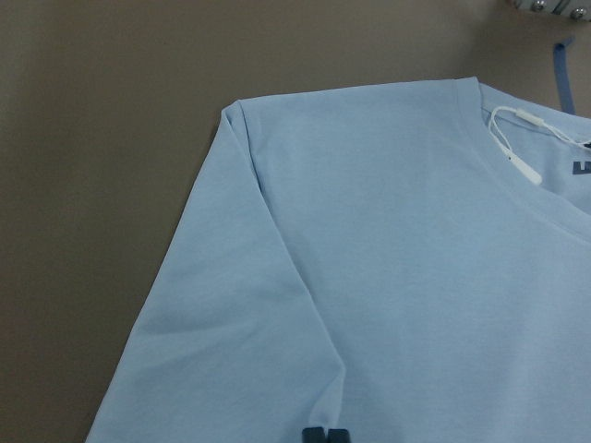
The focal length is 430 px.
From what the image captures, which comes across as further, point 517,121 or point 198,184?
point 517,121

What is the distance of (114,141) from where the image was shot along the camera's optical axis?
0.25 m

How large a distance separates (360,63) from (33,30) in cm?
21.2

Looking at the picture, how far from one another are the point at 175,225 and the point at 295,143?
0.09m

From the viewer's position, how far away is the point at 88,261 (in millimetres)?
217

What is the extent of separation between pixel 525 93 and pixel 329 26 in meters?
0.15

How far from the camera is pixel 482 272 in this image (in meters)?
0.24

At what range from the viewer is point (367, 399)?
0.20 metres

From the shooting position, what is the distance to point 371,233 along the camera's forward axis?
24.2 cm

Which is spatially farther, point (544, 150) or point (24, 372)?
point (544, 150)

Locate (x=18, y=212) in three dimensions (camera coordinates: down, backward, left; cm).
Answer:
(-0.6, -22.3, 14.5)

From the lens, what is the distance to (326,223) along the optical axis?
241mm

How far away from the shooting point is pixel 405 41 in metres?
0.31

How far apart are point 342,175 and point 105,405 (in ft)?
0.56

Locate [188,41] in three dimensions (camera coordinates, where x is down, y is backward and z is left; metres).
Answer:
(-0.121, -0.283, 0.071)

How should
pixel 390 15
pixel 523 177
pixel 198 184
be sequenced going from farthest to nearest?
pixel 390 15 > pixel 523 177 > pixel 198 184

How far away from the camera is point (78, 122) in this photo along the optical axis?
249 mm

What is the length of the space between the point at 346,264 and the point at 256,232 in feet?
0.17

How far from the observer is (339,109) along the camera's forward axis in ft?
0.90

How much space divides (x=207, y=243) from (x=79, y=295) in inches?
2.61

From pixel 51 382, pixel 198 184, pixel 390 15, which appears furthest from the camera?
pixel 390 15

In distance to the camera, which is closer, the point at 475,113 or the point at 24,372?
the point at 24,372

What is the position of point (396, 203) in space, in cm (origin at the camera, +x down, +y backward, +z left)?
(-1.2, -25.2, -5.9)
